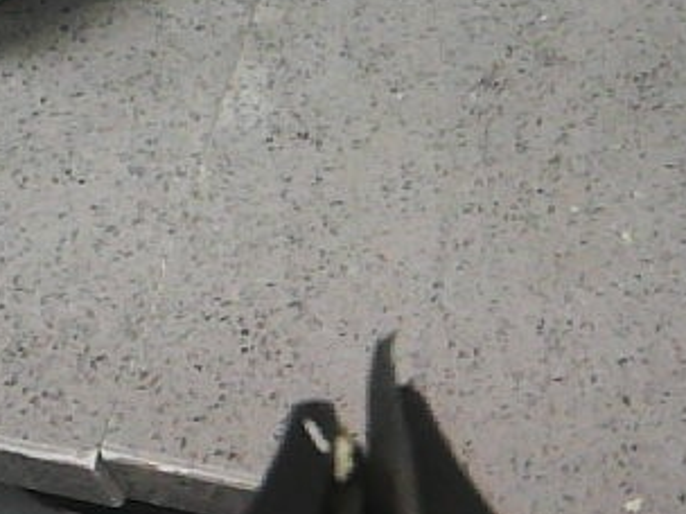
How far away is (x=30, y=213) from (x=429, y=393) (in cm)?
13.1

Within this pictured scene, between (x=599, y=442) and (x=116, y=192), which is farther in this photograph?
(x=116, y=192)

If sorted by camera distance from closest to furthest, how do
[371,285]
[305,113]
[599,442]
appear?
[599,442], [371,285], [305,113]

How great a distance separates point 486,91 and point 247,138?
0.250 ft

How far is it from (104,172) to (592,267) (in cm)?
14.8

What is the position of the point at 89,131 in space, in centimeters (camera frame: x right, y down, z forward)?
(-8.0, -3.9, 34.6)

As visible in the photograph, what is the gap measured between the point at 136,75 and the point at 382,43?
3.16 inches

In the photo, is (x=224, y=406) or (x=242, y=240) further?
(x=242, y=240)

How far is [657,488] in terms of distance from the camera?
282 mm

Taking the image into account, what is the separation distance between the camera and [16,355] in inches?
12.22

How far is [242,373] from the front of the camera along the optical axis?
30.4cm

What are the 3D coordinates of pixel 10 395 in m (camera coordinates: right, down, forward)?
(-0.090, 0.037, 0.305)

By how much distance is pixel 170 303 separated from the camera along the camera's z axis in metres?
0.32

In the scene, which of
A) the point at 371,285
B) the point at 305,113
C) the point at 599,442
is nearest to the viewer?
the point at 599,442

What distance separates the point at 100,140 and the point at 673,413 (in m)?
0.19

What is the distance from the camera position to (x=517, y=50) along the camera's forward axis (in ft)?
1.15

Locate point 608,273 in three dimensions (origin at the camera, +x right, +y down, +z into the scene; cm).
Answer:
(7.5, 0.5, 31.1)

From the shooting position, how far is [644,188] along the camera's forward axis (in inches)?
12.73

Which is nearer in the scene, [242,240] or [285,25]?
[242,240]

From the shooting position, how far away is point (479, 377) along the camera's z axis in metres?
0.30

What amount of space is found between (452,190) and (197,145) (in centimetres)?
8.0

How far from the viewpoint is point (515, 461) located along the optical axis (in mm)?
288

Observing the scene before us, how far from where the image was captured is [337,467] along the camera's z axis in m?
0.10
